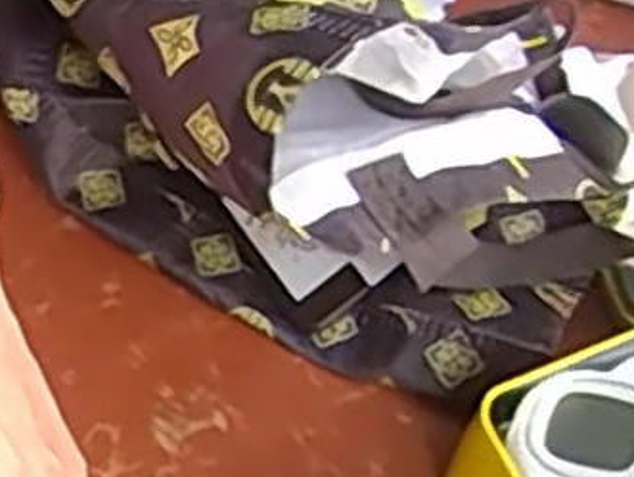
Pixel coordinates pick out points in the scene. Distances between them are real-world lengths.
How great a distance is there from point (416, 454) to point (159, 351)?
0.11m

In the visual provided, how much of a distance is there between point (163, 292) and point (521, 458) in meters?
0.17

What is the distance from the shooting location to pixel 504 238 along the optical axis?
21.50 inches

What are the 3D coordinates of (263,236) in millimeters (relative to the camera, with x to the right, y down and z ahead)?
(-22, -1, 520)

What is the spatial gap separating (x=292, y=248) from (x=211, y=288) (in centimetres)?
3.7

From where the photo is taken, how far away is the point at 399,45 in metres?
0.41

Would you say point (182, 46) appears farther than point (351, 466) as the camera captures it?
No

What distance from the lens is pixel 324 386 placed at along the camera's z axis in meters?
0.51

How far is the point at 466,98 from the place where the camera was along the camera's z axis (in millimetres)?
472

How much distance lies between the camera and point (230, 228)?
0.53 metres

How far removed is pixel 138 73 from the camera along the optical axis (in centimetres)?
40.9

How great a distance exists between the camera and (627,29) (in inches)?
23.91

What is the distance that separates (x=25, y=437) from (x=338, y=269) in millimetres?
207

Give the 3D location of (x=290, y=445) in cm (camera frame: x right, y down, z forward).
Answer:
(-1.0, 7.8, 50.1)

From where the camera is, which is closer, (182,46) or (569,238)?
(182,46)

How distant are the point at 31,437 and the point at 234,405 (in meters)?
0.19

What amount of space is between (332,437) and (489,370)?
6.5 centimetres

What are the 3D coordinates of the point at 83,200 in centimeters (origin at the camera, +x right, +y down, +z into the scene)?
(-9.6, -1.6, 52.9)

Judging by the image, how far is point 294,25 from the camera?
0.39 metres

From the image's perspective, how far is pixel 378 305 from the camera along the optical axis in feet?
1.70
